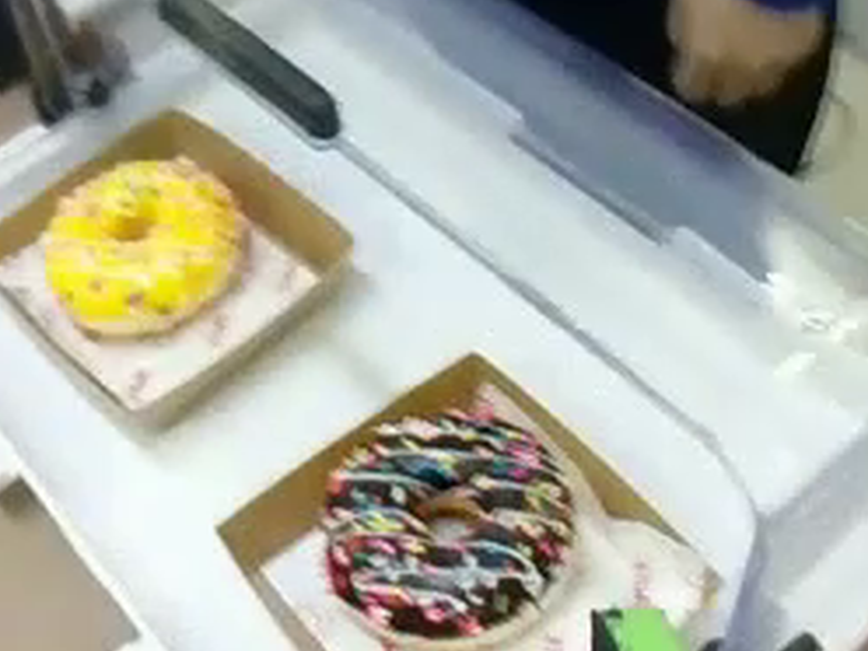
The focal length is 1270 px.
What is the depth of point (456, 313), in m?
0.554
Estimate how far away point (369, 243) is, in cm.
58.8
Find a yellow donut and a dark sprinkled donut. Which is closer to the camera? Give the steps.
Yellow donut: pixel (152, 243), depth ≈ 55.7 cm
Dark sprinkled donut: pixel (446, 523), depth ≈ 44.5 cm
Compare the depths: 44.5 < 55.7
Closer: dark sprinkled donut
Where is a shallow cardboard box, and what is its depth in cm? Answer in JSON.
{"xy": [274, 208], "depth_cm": 57.8}
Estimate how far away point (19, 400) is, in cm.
55.2
